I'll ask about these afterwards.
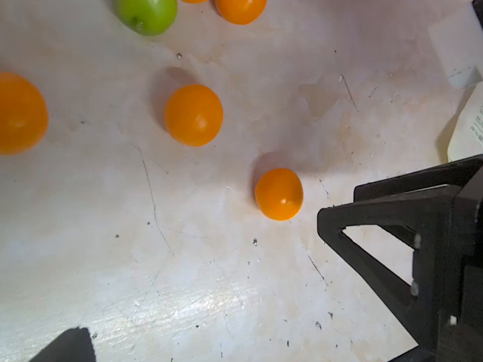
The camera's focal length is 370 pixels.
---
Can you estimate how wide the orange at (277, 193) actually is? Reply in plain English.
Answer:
3.2 cm or so.
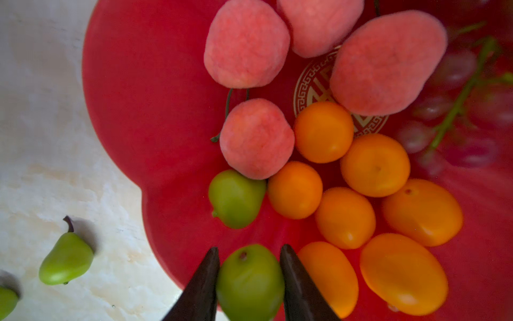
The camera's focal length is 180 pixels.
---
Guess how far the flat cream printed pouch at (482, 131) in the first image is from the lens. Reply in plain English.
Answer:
Somewhere near 42.2 cm.
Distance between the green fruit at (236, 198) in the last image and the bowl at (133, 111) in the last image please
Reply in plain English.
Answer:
Somewhere around 6.7 cm.
